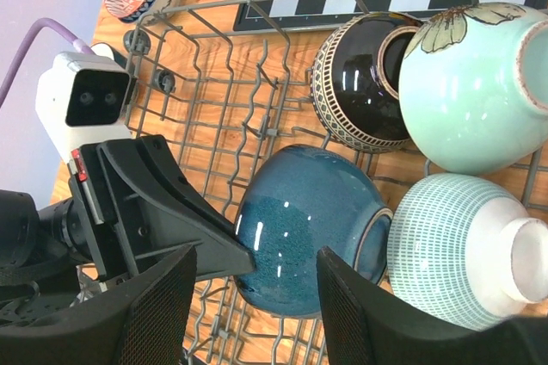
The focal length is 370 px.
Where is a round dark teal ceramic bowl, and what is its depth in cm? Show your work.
Location: (312, 206)
Edge pixels: (301, 317), (322, 149)
Span in pixels = √((322 - 301)² + (317 - 149)²) = 169 px
Real span ≈ 10.5 cm
Depth = focal length × real span / span in pixels = 370 × 10.5 / 169 = 23.0 cm
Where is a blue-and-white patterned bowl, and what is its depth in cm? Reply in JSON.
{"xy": [472, 251], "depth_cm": 20.9}
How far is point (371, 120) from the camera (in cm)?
27.0
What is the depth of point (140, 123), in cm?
46.5
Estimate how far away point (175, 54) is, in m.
0.537
